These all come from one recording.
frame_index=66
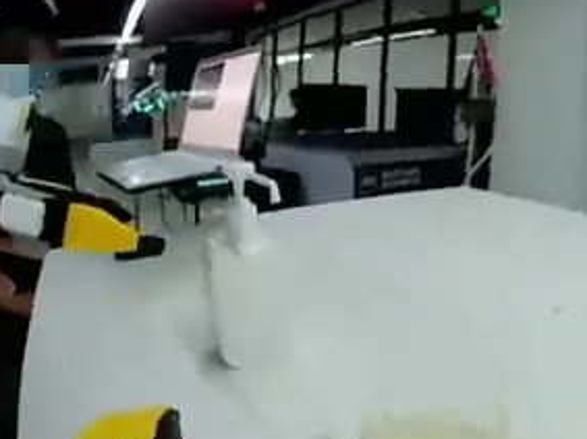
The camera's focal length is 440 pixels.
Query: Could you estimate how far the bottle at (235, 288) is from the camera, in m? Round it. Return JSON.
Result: {"estimate_m": 0.4}
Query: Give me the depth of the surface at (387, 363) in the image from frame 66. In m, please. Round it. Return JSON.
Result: {"estimate_m": 0.4}
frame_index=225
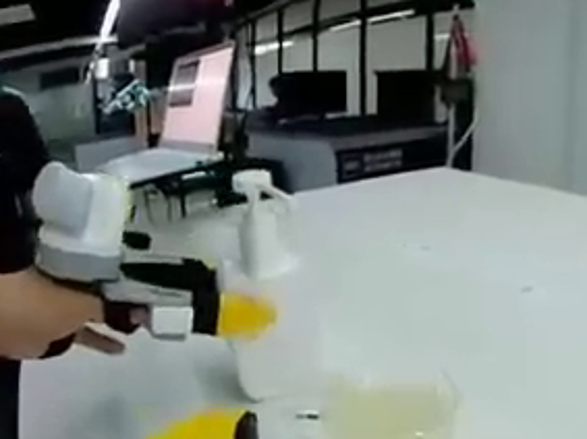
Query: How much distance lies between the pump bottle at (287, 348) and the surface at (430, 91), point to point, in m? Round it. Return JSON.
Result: {"estimate_m": 3.0}
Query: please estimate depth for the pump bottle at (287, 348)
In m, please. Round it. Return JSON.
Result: {"estimate_m": 0.4}
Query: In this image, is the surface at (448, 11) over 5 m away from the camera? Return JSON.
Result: {"estimate": false}
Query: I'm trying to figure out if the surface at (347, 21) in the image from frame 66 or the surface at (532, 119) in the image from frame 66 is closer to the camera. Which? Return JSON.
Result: {"estimate": "surface at (532, 119) in the image from frame 66"}
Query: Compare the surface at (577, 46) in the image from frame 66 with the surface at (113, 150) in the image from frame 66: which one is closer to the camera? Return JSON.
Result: {"estimate": "surface at (577, 46) in the image from frame 66"}
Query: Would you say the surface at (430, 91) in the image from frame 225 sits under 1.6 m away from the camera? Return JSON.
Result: {"estimate": false}
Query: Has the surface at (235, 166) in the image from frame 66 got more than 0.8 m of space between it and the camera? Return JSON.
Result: {"estimate": false}
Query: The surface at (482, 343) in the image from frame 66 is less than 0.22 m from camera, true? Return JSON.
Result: {"estimate": false}
